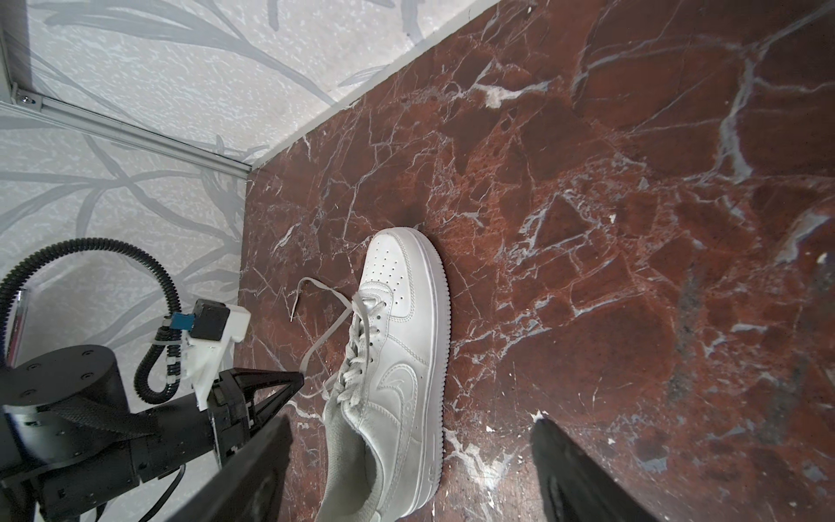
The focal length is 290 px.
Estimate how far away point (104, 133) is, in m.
0.603
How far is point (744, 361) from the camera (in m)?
0.181
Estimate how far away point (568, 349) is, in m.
0.244
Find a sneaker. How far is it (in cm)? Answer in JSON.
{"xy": [384, 406], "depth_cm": 26.5}
